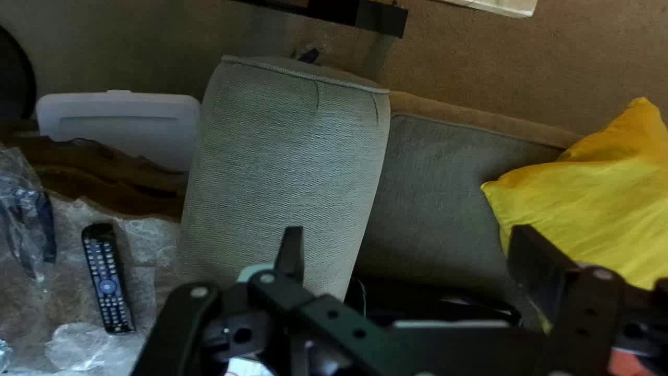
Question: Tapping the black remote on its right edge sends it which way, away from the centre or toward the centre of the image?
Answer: Away from the centre.

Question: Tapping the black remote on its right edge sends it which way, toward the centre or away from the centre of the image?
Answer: Away from the centre.

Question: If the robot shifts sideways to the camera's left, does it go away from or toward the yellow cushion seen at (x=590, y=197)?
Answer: Away from.

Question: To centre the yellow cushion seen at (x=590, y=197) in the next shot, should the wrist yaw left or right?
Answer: Right.

